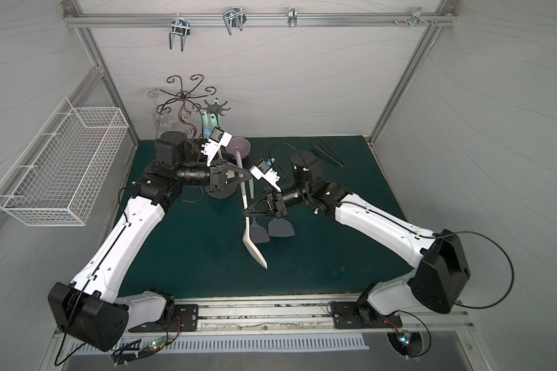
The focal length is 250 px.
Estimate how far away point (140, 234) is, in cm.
46.3
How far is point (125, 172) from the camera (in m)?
1.168
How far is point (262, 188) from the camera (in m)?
0.688
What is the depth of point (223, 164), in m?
0.579
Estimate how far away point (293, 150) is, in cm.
55.9
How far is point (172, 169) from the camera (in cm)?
54.0
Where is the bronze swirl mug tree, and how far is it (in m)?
(190, 115), 1.017 m
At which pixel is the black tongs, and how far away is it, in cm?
(335, 159), 115.9 cm
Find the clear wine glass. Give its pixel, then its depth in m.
(162, 120), 1.002 m
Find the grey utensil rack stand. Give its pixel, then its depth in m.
(215, 107), 0.766 m
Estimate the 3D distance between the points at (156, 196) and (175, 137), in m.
0.135
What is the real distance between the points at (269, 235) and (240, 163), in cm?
39.5
